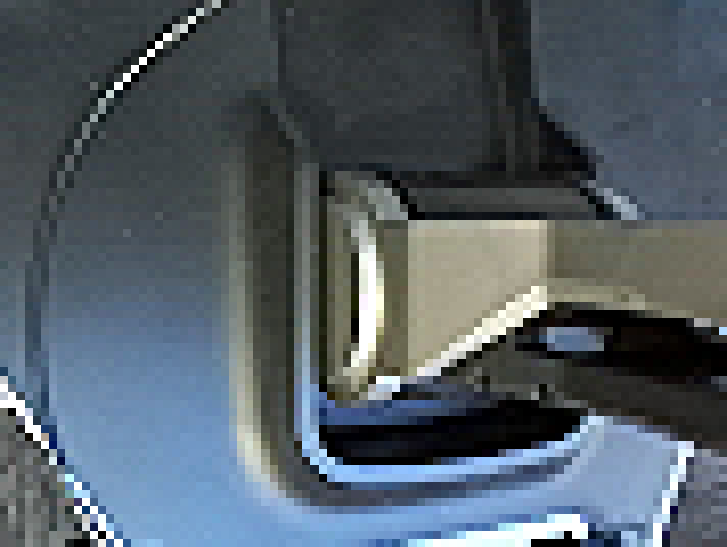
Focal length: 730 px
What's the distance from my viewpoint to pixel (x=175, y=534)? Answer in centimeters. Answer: 38.6 cm
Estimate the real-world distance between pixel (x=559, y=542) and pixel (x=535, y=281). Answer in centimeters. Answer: 28.6 cm
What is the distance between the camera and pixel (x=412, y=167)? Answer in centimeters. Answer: 50.4 cm
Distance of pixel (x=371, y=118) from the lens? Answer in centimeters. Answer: 49.4 cm
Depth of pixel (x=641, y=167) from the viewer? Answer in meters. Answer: 0.569 m
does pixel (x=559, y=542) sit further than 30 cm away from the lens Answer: Yes
